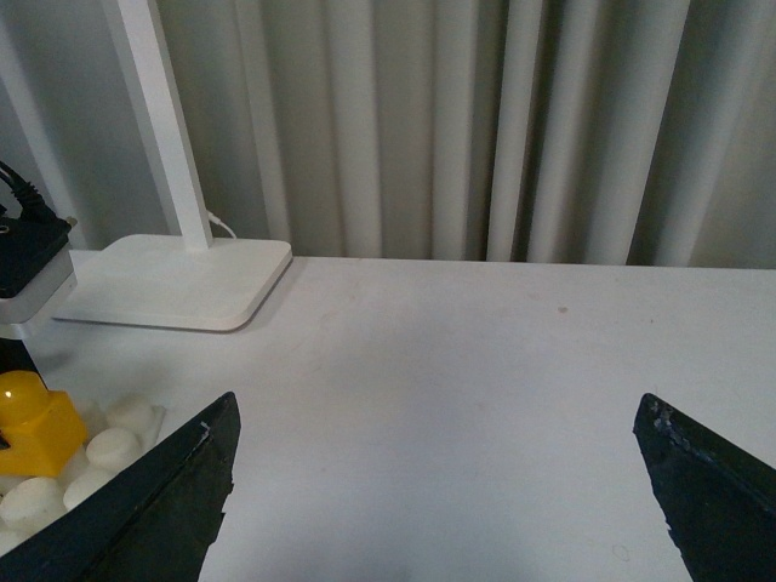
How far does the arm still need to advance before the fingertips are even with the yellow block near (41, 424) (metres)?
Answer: About 0.113 metres.
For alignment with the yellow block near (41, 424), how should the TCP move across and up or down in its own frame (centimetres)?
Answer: Left by 19.6 centimetres, down by 12.0 centimetres.
